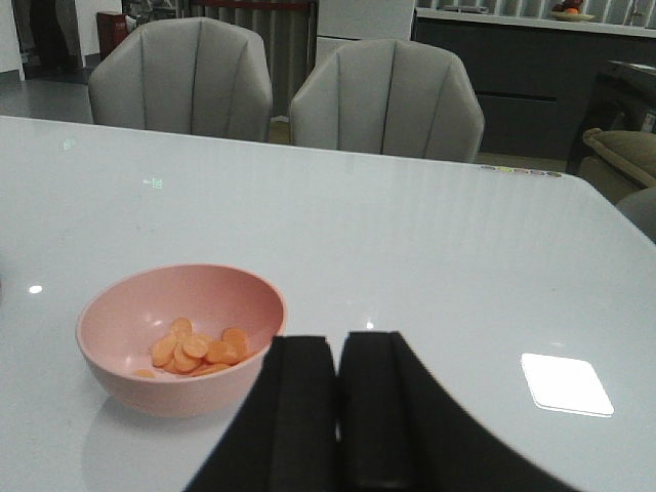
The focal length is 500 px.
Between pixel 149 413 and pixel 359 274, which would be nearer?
pixel 149 413

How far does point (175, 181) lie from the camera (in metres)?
0.719

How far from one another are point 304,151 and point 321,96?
411 mm

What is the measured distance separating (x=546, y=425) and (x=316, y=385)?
0.322 metres

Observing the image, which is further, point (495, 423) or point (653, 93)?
point (653, 93)

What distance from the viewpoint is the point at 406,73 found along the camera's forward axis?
1290 millimetres

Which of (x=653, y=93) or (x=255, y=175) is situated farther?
(x=653, y=93)

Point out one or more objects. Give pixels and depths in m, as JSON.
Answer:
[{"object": "ham", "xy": [196, 350], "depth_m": 0.362}, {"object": "bowl", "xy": [124, 328], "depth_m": 0.357}]

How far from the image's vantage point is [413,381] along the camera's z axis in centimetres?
9.1

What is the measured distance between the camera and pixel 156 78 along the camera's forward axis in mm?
1360

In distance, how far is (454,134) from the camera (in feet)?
3.980

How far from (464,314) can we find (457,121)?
2.741ft

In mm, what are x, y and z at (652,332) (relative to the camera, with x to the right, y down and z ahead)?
(301, 91, 468)

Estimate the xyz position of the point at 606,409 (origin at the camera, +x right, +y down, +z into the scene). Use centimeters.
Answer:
(20.5, 12.8, 37.2)

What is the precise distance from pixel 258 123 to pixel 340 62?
261mm

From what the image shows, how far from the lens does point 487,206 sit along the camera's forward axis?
2.366ft

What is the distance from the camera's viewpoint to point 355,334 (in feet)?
0.347

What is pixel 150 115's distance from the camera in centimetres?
138.2
